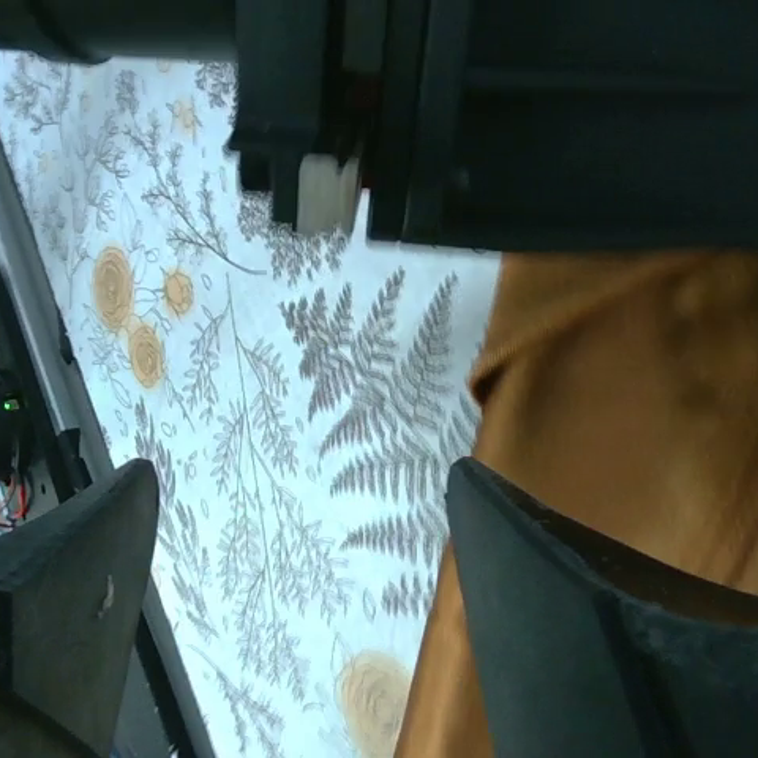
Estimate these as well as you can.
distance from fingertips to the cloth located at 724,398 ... 8.3 centimeters.
